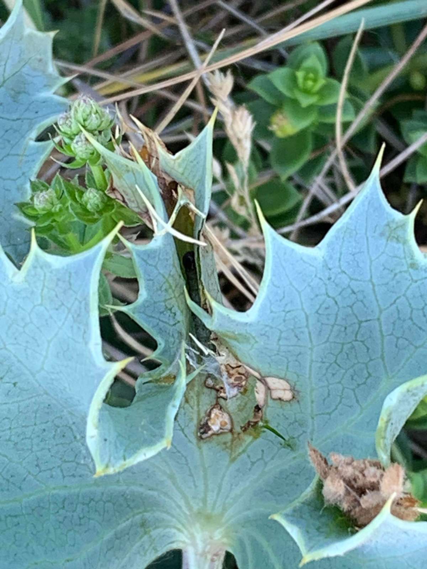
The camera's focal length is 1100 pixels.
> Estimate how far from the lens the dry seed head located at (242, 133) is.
The camera sees the dry seed head located at (242, 133) at a depth of 26.2 centimeters.
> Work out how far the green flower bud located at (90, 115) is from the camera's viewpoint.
The camera sees the green flower bud located at (90, 115) at a depth of 20.7 centimeters.
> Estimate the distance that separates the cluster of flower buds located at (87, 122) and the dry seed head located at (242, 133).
Taking depth into account, the cluster of flower buds located at (87, 122) and the dry seed head located at (242, 133) are 6.4 centimeters apart.
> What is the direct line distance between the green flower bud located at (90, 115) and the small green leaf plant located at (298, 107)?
The real-world distance between the green flower bud located at (90, 115) and the small green leaf plant located at (298, 107) is approximately 8.4 centimeters.
